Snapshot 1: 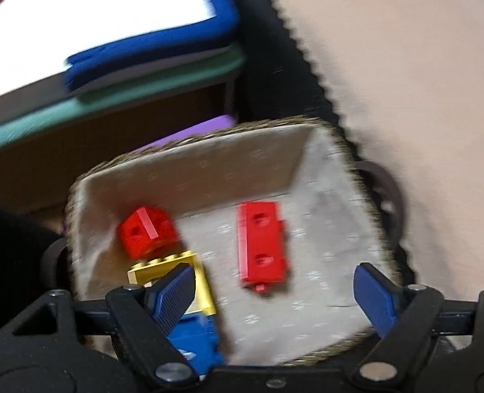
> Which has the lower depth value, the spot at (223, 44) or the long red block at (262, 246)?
The long red block at (262, 246), I think.
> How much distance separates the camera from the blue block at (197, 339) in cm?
Estimated at 23.2 cm.
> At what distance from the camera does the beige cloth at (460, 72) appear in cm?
About 26.2 cm from the camera.
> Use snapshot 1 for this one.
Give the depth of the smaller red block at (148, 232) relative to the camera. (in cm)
Roughly 29.4 cm from the viewpoint.
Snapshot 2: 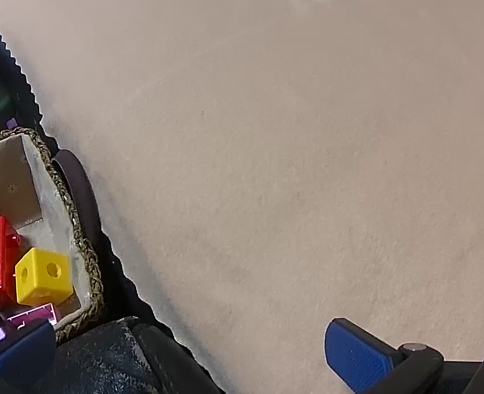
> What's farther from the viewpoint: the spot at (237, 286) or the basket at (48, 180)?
The basket at (48, 180), it's more distant.
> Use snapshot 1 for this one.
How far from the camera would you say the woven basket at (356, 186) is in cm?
27.0 cm.
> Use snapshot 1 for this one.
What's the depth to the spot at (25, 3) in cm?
I'd say 41.2 cm.
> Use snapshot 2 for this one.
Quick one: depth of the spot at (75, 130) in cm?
About 27.2 cm.
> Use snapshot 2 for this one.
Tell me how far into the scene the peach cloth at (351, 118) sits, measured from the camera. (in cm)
About 24.0 cm.
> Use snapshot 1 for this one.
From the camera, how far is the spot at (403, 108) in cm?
Maybe 25.5 cm.
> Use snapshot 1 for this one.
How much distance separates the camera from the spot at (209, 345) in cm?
It's 22.7 cm away.
